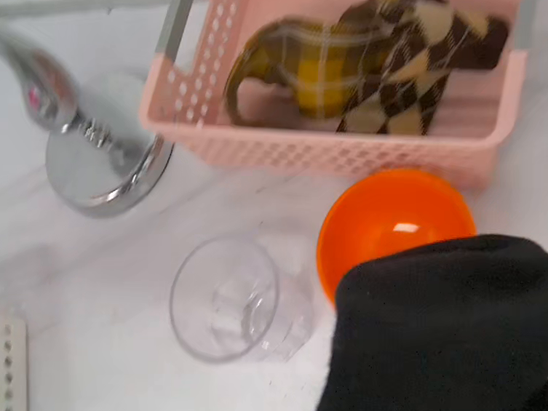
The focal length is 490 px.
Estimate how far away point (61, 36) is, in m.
0.598
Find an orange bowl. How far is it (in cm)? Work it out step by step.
Pixel: (403, 209)
Endpoints: (317, 254), (455, 190)
Size in the image = √((455 - 317)² + (254 - 190)²) = 152 px
Physical size ≈ 10.5 cm
Distance = focal length × physical size / size in the image = 490 × 10.5 / 152 = 33.8 cm
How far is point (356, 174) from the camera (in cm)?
40.8
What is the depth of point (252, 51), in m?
0.395
